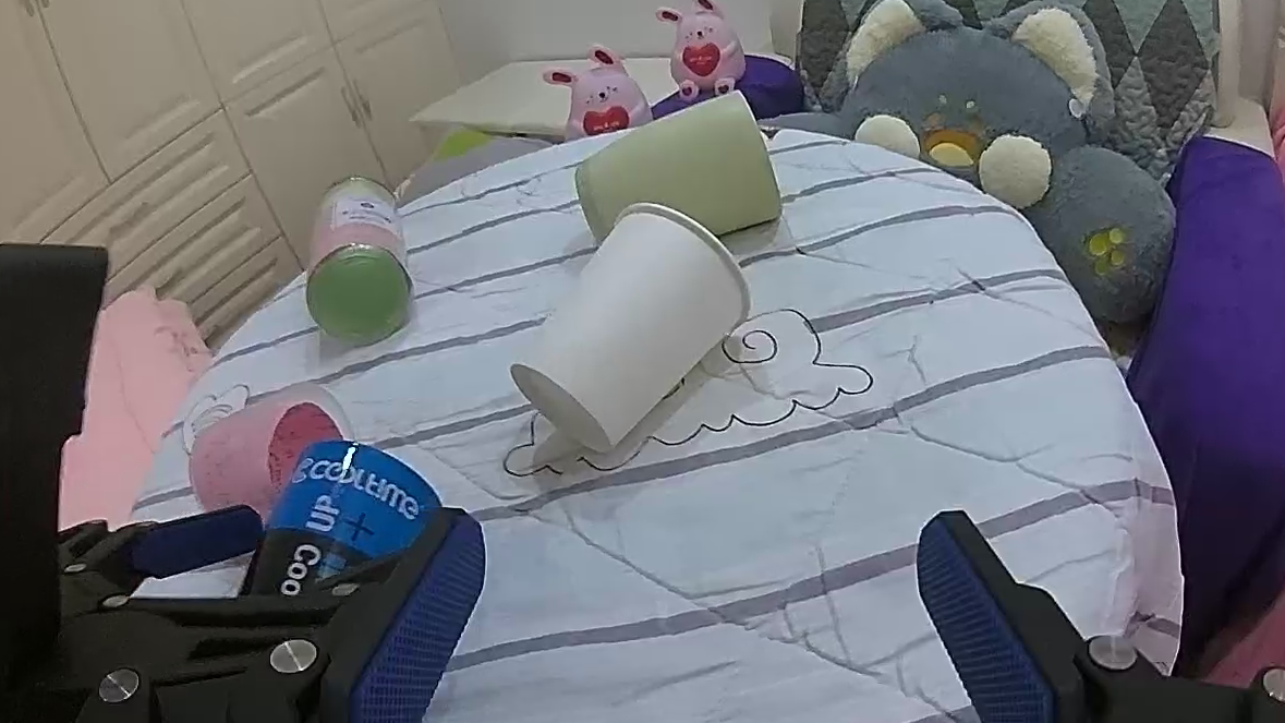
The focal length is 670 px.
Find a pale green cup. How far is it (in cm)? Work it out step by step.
Pixel: (700, 160)
Endpoints: (582, 208), (767, 151)
Size in the image = √((767 − 582)² + (208 − 151)²) = 194 px
Physical size ≈ 10.5 cm
Distance from the camera = focal length × physical size ÷ size in the image = 670 × 10.5 ÷ 194 = 36.3 cm
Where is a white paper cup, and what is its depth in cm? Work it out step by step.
Pixel: (657, 299)
Endpoints: (580, 277), (682, 379)
Size in the image = √((682 − 580)² + (379 − 277)²) = 144 px
Physical size ≈ 5.8 cm
Distance from the camera = focal length × physical size ÷ size in the image = 670 × 5.8 ÷ 144 = 27.0 cm
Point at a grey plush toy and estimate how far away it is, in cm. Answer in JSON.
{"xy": [1009, 107], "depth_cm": 73.4}
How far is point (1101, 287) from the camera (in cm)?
64.8
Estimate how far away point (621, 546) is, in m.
0.235
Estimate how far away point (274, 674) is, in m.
0.068
